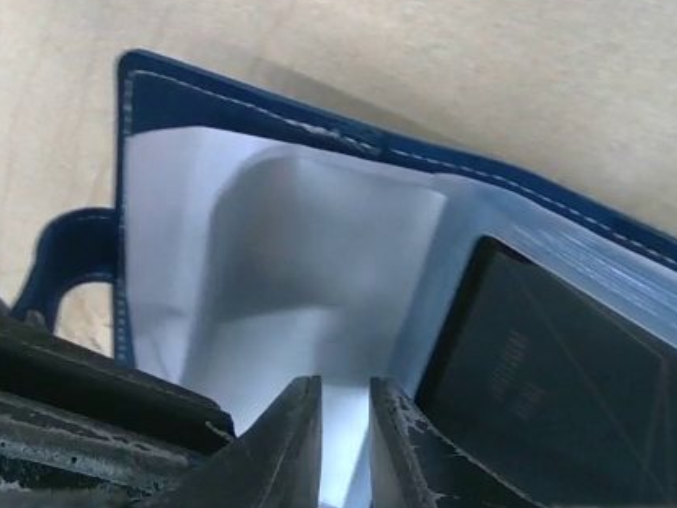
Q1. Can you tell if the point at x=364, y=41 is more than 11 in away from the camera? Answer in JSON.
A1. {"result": false}

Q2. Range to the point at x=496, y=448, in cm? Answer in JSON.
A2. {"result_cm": 13.0}

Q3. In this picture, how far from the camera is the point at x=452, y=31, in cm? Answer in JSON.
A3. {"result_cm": 13.0}

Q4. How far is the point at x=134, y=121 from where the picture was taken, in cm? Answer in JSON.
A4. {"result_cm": 14.7}

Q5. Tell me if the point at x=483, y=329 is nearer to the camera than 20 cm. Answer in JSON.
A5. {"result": true}

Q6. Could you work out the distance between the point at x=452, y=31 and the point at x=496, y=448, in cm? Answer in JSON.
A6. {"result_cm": 7.7}

